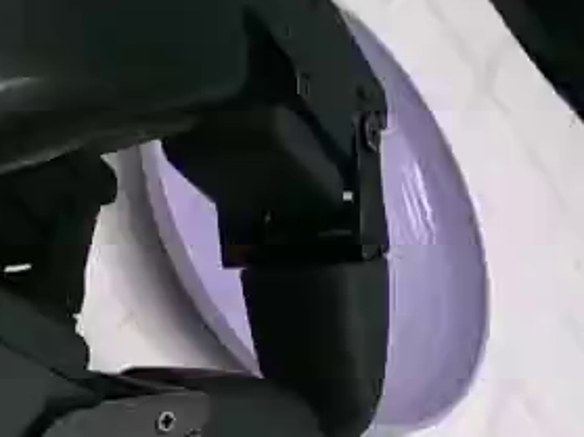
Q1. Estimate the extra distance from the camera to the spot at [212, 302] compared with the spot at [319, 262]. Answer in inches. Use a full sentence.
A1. With the spot at [319, 262] set to zero depth, the spot at [212, 302] sits at 6 inches.

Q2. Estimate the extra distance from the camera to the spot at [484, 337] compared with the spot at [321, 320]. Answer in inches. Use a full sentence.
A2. With the spot at [321, 320] set to zero depth, the spot at [484, 337] sits at 10 inches.

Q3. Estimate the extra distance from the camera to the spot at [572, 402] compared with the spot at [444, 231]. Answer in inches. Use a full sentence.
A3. With the spot at [444, 231] set to zero depth, the spot at [572, 402] sits at 3 inches.

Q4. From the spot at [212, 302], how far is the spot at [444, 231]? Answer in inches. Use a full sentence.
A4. The vector from the spot at [212, 302] to the spot at [444, 231] has a length of 7 inches.

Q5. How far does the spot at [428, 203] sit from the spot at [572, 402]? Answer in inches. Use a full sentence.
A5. The segment joining the spot at [572, 402] and the spot at [428, 203] has a length of 6 inches.

